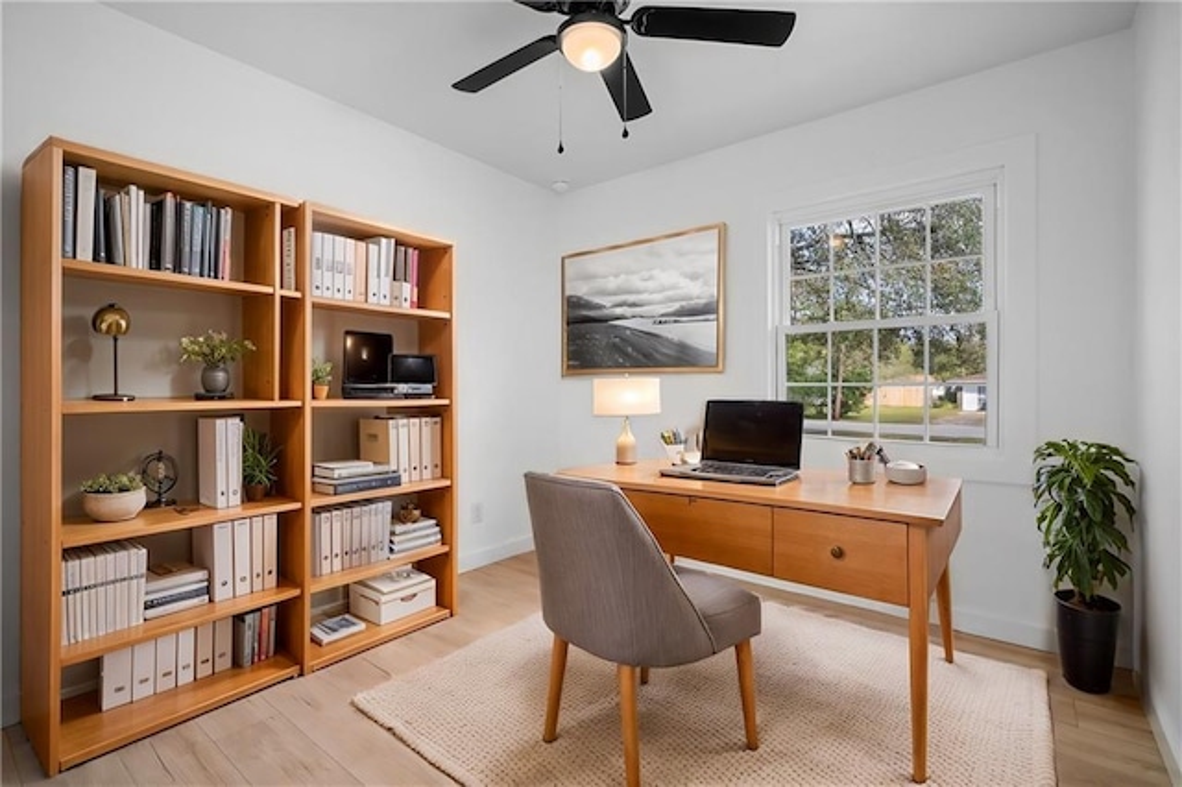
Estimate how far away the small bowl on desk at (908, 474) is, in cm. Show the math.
Edge pixels: (884, 472), (927, 472)
Actual span ≈ 15.6 cm
Span in the image = 927 − 884 = 43 px
Focal length ≈ 560 px
Distance from the camera = focal length × actual span ÷ span in the image = 560 × 15.6 ÷ 43 = 203.2 cm
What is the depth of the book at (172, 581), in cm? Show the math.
Edge pixels: (144, 585), (208, 572)
Actual span ≈ 24.5 cm
Span in the image = √((208 − 144)² + (585 − 572)²) = 65 px
Distance from the camera = focal length × actual span ÷ span in the image = 560 × 24.5 ÷ 65 = 211.1 cm
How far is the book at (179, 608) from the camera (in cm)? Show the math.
Edge pixels: (144, 615), (208, 597)
Actual span ≈ 24.3 cm
Span in the image = √((208 − 144)² + (615 − 597)²) = 66 px
Distance from the camera = focal length × actual span ÷ span in the image = 560 × 24.3 ÷ 66 = 206.2 cm
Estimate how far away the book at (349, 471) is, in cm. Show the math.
Edge pixels: (313, 474), (395, 468)
Actual span ≈ 37.5 cm
Span in the image = √((395 − 313)² + (474 − 468)²) = 82 px
Distance from the camera = focal length × actual span ÷ span in the image = 560 × 37.5 ÷ 82 = 256.1 cm
